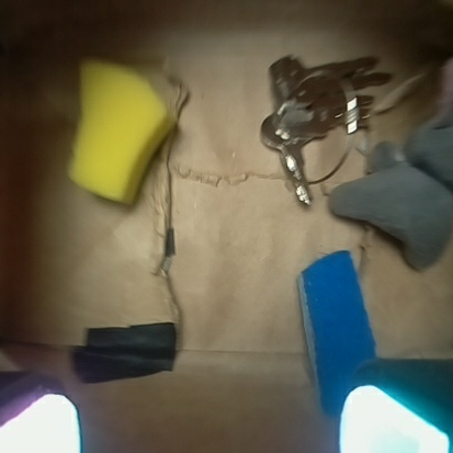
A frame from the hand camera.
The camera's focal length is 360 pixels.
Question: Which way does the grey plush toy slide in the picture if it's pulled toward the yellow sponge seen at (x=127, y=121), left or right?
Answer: left

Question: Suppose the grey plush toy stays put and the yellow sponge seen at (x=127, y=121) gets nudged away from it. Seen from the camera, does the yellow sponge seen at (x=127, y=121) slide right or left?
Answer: left

